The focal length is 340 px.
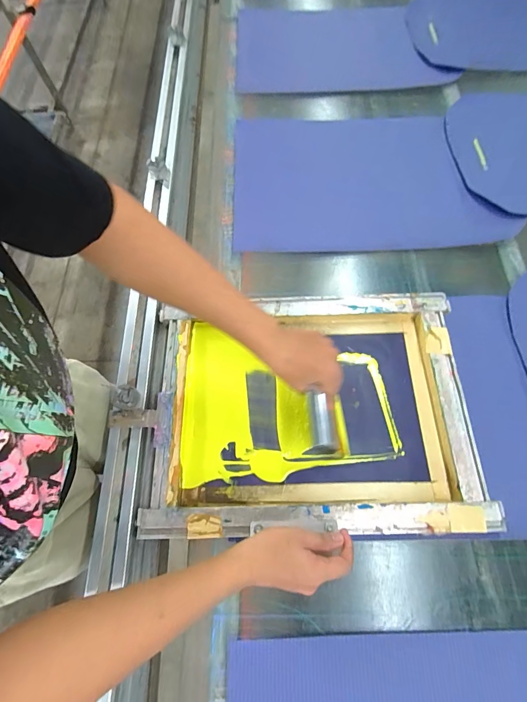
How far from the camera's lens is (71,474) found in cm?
48.6

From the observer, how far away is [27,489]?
0.30 m

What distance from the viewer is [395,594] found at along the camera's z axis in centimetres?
45.5

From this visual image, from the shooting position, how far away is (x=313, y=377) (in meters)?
0.42

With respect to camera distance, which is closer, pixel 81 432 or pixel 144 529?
pixel 144 529

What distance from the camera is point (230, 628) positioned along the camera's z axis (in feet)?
1.48

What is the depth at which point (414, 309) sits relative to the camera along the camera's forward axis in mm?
587

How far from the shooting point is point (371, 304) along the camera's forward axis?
60.1 centimetres

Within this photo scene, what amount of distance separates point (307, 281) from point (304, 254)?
2.20 inches

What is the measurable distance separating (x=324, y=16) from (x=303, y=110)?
500mm

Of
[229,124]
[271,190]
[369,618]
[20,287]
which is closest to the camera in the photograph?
[20,287]

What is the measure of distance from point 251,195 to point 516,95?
68.1 cm

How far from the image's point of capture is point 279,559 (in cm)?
37.3

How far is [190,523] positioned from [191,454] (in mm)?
96

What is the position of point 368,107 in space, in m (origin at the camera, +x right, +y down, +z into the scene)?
(0.261, -0.606, 0.835)

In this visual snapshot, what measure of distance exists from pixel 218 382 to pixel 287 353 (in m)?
0.21

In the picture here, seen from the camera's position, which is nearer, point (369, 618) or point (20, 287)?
point (20, 287)

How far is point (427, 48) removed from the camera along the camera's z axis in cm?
110.2

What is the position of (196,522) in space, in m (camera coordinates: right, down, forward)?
(-0.094, 0.239, 0.469)

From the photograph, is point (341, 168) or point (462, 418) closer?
point (462, 418)

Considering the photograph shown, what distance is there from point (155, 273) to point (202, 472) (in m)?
0.31

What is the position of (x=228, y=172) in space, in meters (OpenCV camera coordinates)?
(-0.080, -0.410, 0.770)

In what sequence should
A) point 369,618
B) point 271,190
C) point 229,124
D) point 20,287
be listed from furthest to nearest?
point 271,190 > point 229,124 > point 369,618 > point 20,287
